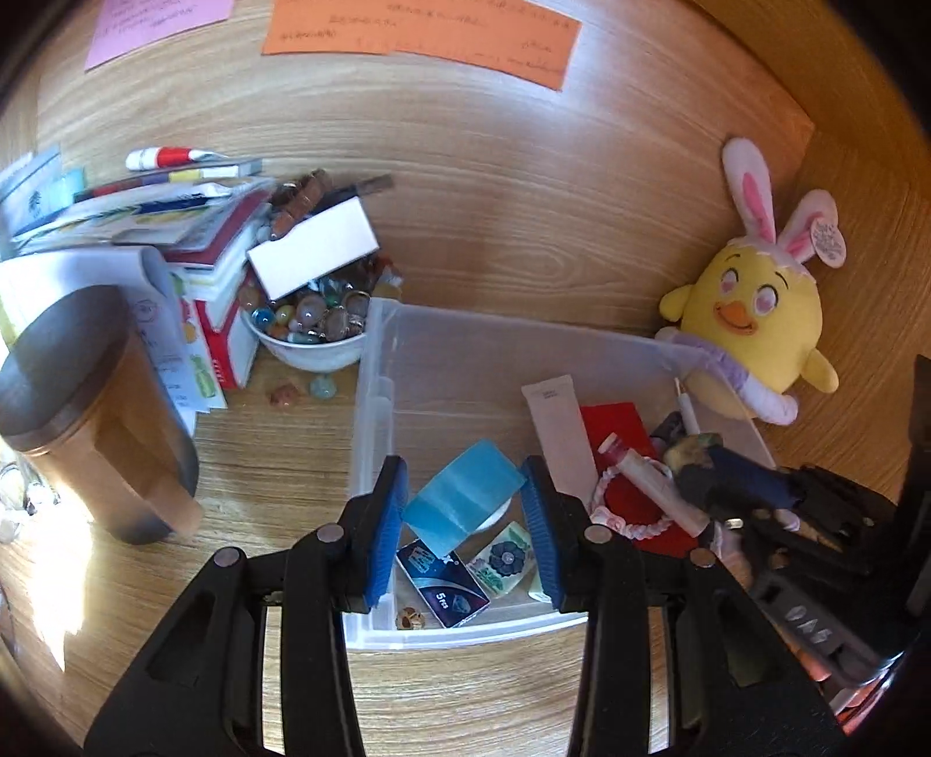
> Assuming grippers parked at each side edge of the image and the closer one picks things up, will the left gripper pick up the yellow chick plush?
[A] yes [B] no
B
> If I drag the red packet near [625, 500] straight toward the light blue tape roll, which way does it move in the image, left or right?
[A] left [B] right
A
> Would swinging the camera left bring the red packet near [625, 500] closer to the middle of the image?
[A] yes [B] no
B
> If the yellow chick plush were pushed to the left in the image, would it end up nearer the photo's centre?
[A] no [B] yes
B
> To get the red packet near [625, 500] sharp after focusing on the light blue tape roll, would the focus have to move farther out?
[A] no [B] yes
B
